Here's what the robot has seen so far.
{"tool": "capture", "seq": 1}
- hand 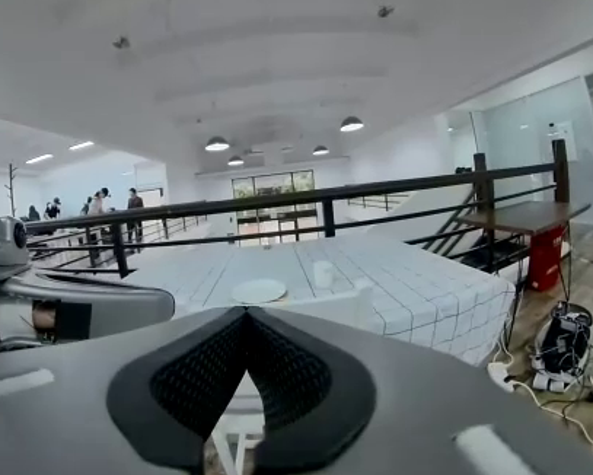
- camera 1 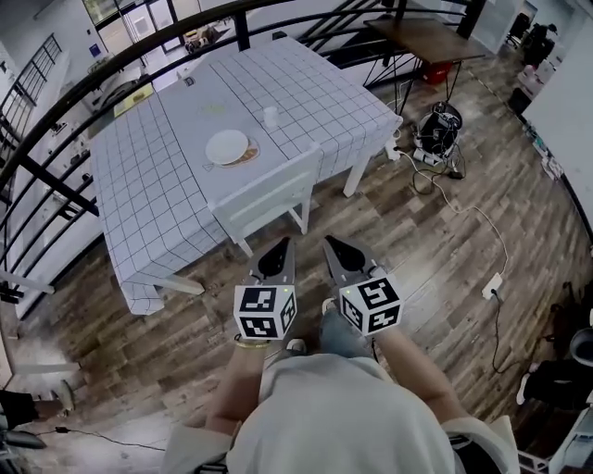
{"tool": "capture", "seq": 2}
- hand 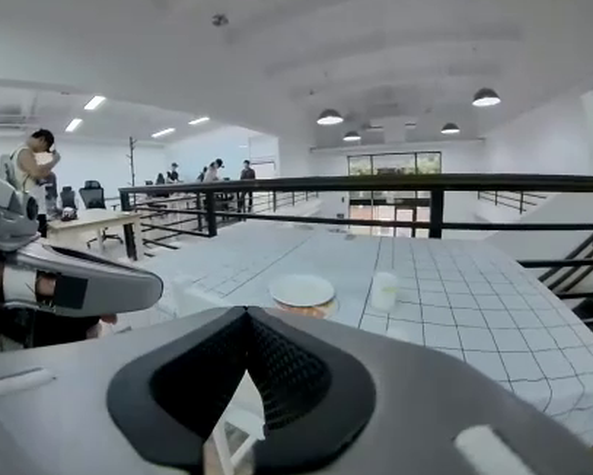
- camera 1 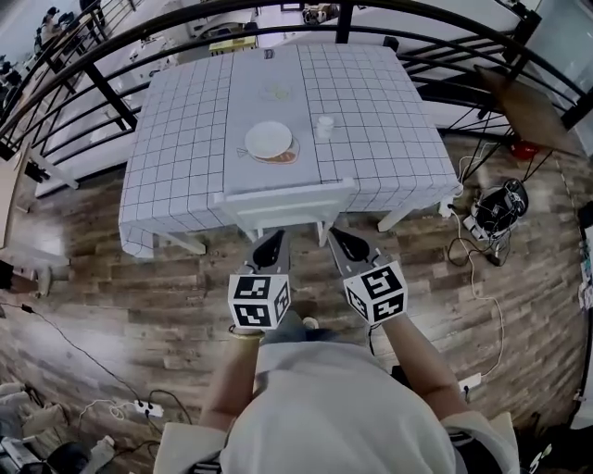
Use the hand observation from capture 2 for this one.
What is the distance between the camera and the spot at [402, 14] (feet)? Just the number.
7.2
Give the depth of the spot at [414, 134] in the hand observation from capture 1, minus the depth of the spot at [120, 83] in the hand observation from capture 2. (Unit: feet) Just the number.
7.9
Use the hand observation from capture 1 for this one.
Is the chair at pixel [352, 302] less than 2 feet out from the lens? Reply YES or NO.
YES
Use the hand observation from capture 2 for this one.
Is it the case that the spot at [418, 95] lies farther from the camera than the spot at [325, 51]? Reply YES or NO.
YES
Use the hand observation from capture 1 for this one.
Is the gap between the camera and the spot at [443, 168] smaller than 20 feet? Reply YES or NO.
YES
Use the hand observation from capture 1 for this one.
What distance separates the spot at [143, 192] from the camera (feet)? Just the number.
13.7
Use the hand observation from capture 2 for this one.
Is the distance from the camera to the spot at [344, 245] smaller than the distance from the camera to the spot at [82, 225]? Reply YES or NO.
YES
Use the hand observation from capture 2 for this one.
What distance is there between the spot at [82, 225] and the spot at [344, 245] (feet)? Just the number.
6.1
